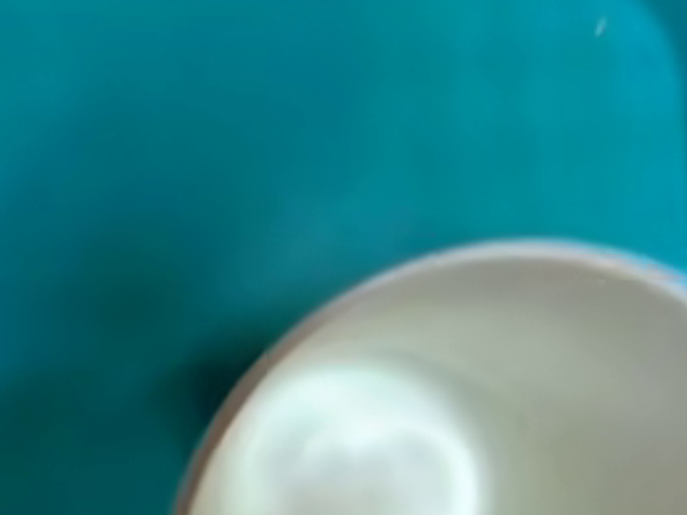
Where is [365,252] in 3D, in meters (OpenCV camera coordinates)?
(0.004, -0.001, 0.172)

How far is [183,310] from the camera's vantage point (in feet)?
0.538

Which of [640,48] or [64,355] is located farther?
[640,48]

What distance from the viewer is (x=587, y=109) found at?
183mm

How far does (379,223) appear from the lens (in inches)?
6.81

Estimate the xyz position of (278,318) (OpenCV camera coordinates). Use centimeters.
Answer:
(-1.3, 1.2, 16.7)

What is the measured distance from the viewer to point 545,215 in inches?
7.06

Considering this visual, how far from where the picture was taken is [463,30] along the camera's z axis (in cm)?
18.0

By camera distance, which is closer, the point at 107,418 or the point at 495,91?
the point at 107,418

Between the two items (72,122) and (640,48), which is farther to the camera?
(640,48)

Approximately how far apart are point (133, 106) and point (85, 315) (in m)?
0.041

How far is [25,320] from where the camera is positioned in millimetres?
158

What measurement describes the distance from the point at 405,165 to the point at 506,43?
33 millimetres

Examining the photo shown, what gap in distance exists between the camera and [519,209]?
178 mm

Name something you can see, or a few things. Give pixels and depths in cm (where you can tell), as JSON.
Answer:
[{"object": "glossy teal tray", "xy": [107, 149], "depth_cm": 16.5}, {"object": "small white cup", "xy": [614, 439]}]

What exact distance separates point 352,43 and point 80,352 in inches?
3.19

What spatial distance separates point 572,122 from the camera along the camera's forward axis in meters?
0.182

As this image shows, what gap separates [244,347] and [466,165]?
58 mm
